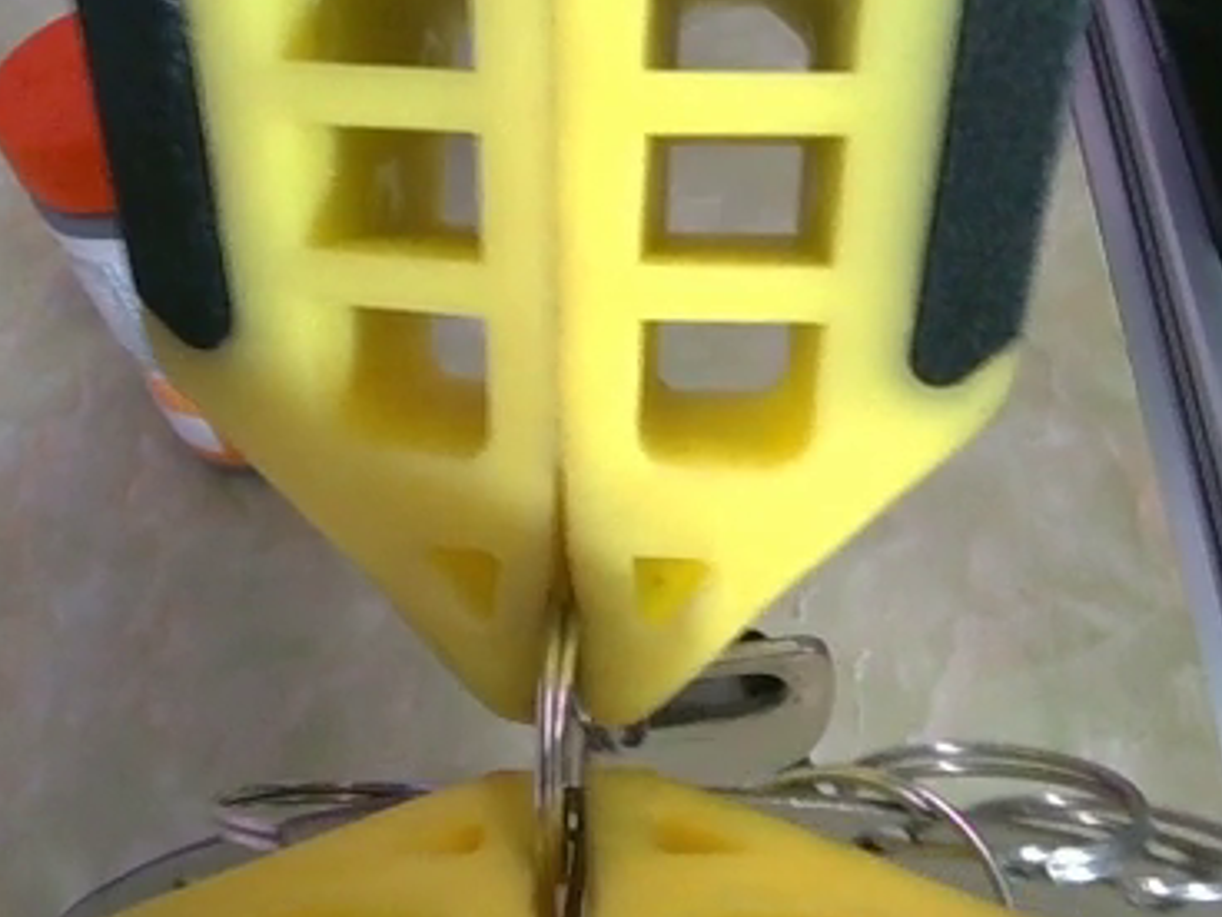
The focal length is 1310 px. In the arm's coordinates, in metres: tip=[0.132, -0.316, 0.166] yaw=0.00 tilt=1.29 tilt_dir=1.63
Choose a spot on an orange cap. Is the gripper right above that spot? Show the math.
Orange cap: pixel (38, 98)
Spot straight below the gripper: (566, 752)
Gap right in the image: about -0.119 m
Gap up in the image: about 0.173 m
Image right, in the arm's axes = (cos(yaw), sin(yaw)) = (cos(0.00), sin(0.00)) = (1.000, 0.000)
Image up, in the arm's axes = (-sin(yaw), cos(yaw)) = (0.000, 1.000)
Move = gap right * image right + gap up * image up = -0.119 * (1.000, 0.000) + 0.173 * (0.000, 1.000) = (-0.119, 0.173) m
Target = tip + move = (0.132, -0.316) + (-0.119, 0.173) = (0.013, -0.143) m
Length of the move = sqrt((-0.119)^2 + 0.173^2) = 0.210 m
Lined up (within 0.02 m)? 0.210 >= 0.02, so no
